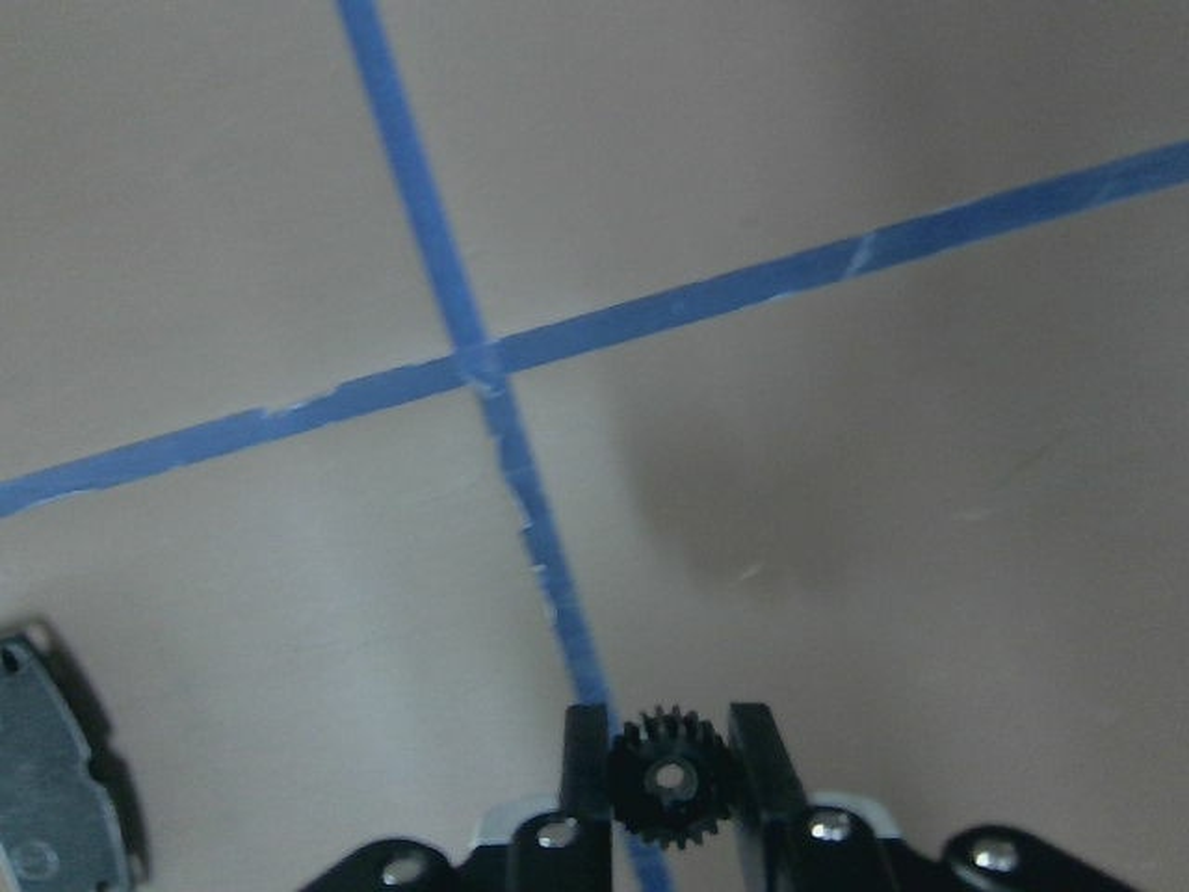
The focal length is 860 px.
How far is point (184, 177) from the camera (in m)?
0.227
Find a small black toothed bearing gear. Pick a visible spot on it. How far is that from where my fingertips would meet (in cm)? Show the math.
Where the fingertips would meet: pixel (666, 758), depth ≈ 16.0 cm
Small black toothed bearing gear: pixel (671, 762), depth ≈ 13.9 cm
Forward = object depth − fingertip depth = 13.9 − 16.0 = -2.1 cm
Right of the fingertips ≈ -0.1 cm
Down from the fingertips ≈ -0.7 cm
Straight-line distance = √(forward² + right² + down²) = √((-2.1)² + (-0.1)² + (-0.7)²) = 2.2 cm
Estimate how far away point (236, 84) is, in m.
0.222
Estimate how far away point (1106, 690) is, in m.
0.226
